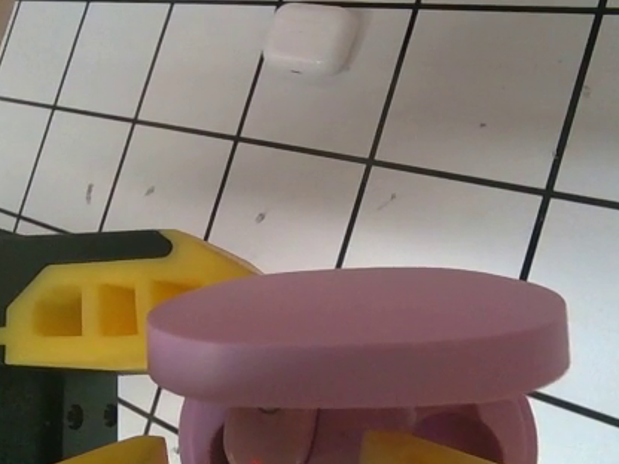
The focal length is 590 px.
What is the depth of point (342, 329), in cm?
7.2
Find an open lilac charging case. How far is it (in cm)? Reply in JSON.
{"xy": [356, 338], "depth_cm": 6.8}
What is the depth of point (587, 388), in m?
0.277
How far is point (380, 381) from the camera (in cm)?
6.6
